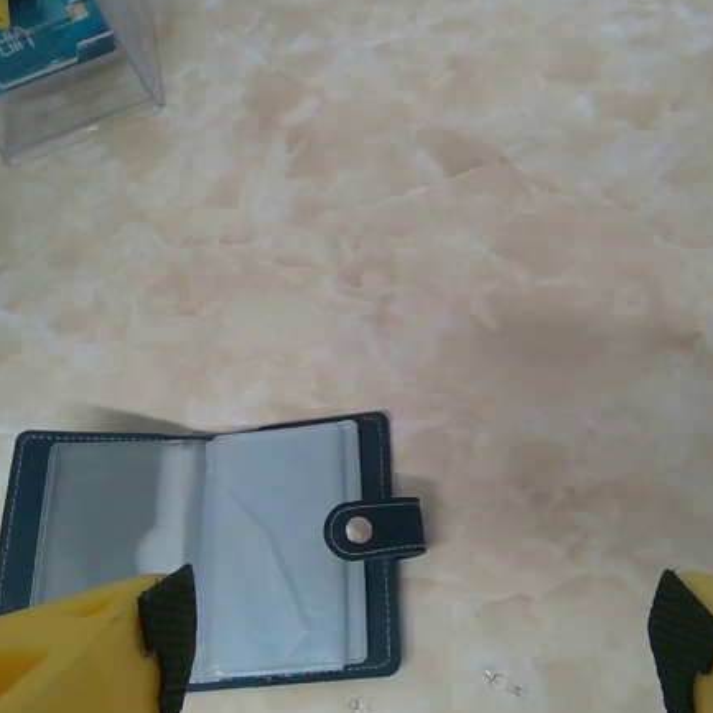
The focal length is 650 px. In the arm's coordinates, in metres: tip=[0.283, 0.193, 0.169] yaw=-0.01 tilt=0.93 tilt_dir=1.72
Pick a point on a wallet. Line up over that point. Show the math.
Wallet: pixel (287, 519)
Spot straight below the gripper: (512, 651)
Error right in the picture ≈ -0.086 m
Error up in the picture ≈ 0.050 m
Picture right, in the arm's axes = (cos(yaw), sin(yaw)) = (cos(-0.01), sin(-0.01)) = (1.000, -0.010)
Picture up, in the arm's axes = (-sin(yaw), cos(yaw)) = (0.010, 1.000)
Move = error right × picture right + error up × picture up = -0.086 × (1.000, -0.010) + 0.050 × (0.010, 1.000) = (-0.085, 0.051) m
New position = tip + move = (0.283, 0.193) + (-0.085, 0.051) = (0.198, 0.244) m
Distance to move = √((-0.085)² + 0.051²) = 0.099 m
Lined up already (within 0.02 m)? 0.099 ≥ 0.02, so no
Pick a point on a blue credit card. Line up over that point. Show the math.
Blue credit card: pixel (60, 32)
Spot straight below the gripper: (512, 651)
Error right in the picture ≈ -0.243 m
Error up in the picture ≈ 0.346 m
Picture right, in the arm's axes = (cos(yaw), sin(yaw)) = (cos(-0.01), sin(-0.01)) = (1.000, -0.010)
Picture up, in the arm's axes = (-sin(yaw), cos(yaw)) = (0.010, 1.000)
Move = error right × picture right + error up × picture up = -0.243 × (1.000, -0.010) + 0.346 × (0.010, 1.000) = (-0.240, 0.348) m
New position = tip + move = (0.283, 0.193) + (-0.240, 0.348) = (0.043, 0.541) m
Distance to move = √((-0.240)² + 0.348²) = 0.423 m
Lined up already (within 0.02 m)? 0.423 ≥ 0.02, so no
